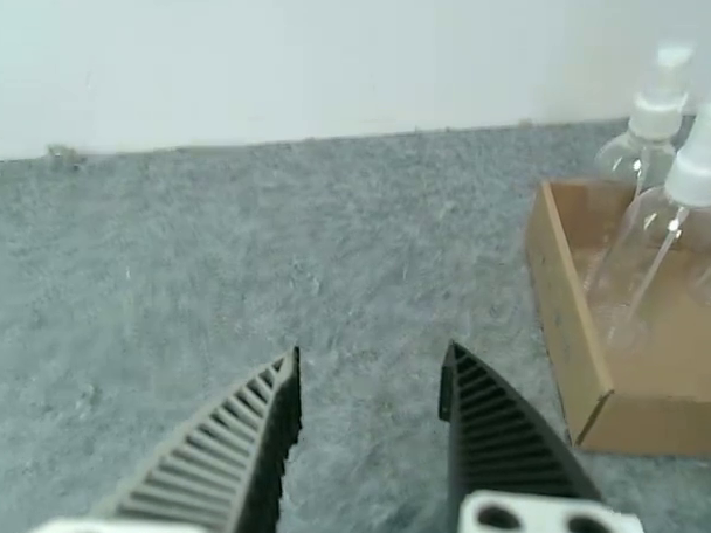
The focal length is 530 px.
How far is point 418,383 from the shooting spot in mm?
304

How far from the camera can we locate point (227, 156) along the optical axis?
0.51 meters

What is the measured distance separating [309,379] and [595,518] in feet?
0.81

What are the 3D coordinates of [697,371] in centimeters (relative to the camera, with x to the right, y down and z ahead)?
(20.2, 6.2, 31.0)

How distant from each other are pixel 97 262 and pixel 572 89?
0.46 meters

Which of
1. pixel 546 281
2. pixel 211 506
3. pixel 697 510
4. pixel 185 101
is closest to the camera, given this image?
pixel 211 506

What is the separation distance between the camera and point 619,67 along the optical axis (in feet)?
1.68

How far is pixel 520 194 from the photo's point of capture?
44.6 centimetres

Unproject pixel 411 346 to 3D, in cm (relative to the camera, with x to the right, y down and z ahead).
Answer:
(3.4, 5.0, 32.5)

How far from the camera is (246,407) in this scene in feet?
0.34

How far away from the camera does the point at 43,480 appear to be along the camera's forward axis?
27.2cm

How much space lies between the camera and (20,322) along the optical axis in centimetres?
35.4

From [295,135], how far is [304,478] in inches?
14.73

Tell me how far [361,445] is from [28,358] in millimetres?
218

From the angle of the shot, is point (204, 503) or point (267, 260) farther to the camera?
point (267, 260)

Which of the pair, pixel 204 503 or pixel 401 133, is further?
pixel 401 133

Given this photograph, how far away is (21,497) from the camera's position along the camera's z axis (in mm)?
266

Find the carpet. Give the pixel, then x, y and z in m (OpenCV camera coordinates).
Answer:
(218,282), at (-0.098, 0.011, 0.375)
